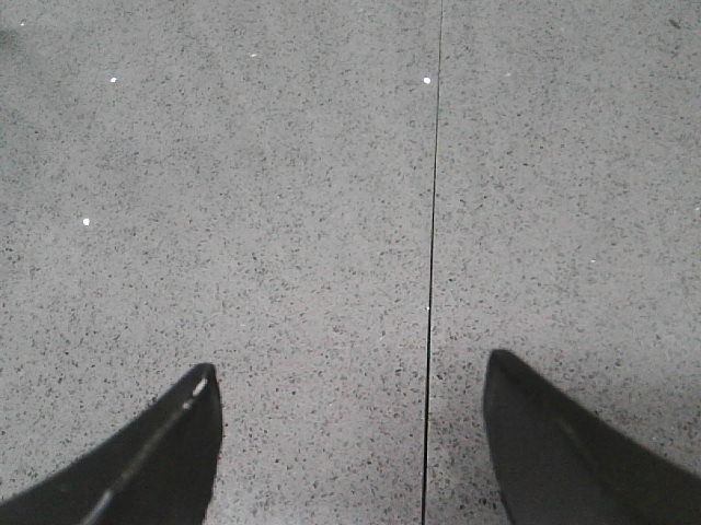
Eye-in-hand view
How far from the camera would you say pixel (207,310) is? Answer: 13.9 inches
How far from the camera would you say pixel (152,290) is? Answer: 14.4 inches
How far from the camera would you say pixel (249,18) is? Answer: 18.7 inches
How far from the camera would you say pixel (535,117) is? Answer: 14.9 inches
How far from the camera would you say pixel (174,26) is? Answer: 19.1 inches
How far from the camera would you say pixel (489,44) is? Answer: 16.3 inches
